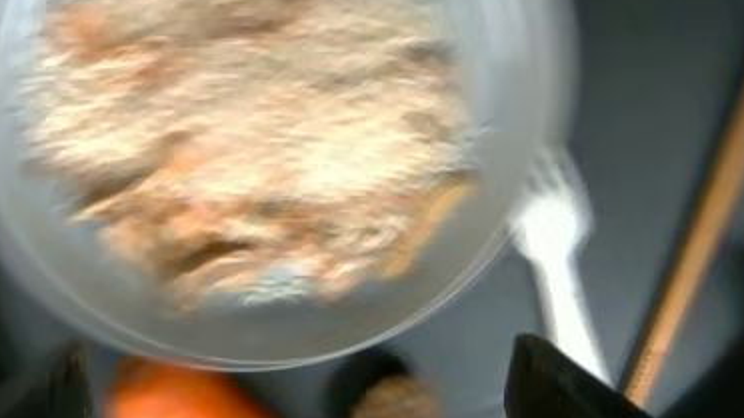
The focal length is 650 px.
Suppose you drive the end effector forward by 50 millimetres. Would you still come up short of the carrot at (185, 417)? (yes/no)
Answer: yes
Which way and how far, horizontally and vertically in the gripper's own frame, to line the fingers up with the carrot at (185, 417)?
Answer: You'd move 4.0 centimetres to the left and 10.9 centimetres down.
